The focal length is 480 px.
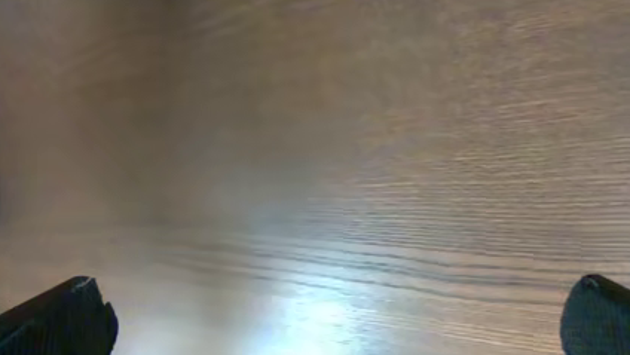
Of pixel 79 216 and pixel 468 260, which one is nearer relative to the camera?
pixel 468 260

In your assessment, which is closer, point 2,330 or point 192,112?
point 2,330

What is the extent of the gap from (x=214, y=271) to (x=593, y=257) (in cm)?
27.4

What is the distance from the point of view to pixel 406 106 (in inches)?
9.70

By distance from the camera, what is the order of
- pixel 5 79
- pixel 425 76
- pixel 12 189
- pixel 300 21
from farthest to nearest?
pixel 12 189 > pixel 5 79 > pixel 300 21 > pixel 425 76

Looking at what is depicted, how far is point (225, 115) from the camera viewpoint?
0.324m

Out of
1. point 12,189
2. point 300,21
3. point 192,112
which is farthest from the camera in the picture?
point 12,189

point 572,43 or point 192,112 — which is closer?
point 572,43

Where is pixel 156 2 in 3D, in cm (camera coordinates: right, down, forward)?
(-10.4, -11.6, 32.6)

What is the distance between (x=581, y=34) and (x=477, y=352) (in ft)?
0.585

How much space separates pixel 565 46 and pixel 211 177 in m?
0.244

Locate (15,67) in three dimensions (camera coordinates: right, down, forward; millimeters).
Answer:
(-279, -103, 464)

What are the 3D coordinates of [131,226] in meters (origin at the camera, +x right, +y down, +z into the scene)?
(-0.164, 0.044, 0.440)

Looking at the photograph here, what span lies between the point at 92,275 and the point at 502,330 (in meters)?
0.429

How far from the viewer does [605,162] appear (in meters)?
0.201

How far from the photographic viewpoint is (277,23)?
0.276m

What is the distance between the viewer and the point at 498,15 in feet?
0.681

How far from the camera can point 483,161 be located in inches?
9.15

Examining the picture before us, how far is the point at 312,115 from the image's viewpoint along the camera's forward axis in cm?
28.3

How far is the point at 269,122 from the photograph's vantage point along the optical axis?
11.97 inches

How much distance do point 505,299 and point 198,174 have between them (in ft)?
0.747

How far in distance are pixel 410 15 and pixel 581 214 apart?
0.401 ft

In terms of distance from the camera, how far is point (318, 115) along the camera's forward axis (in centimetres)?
28.0
